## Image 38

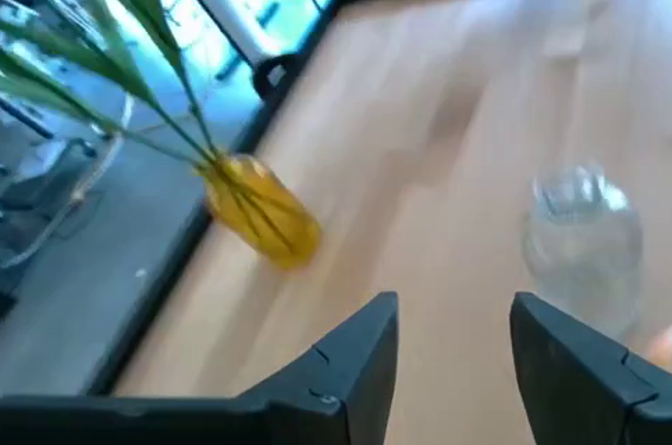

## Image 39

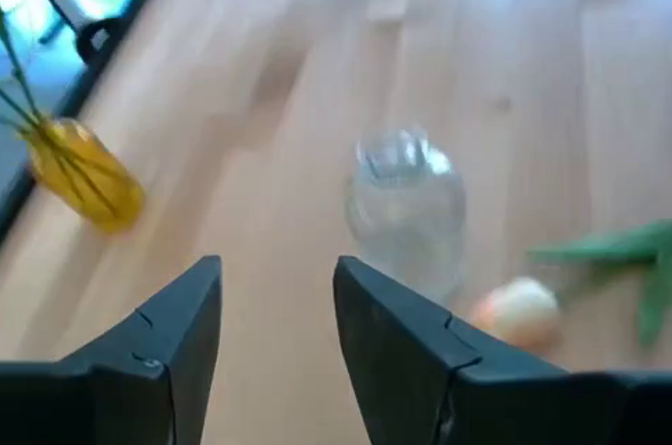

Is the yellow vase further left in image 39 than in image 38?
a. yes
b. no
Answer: a
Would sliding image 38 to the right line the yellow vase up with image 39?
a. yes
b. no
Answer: b
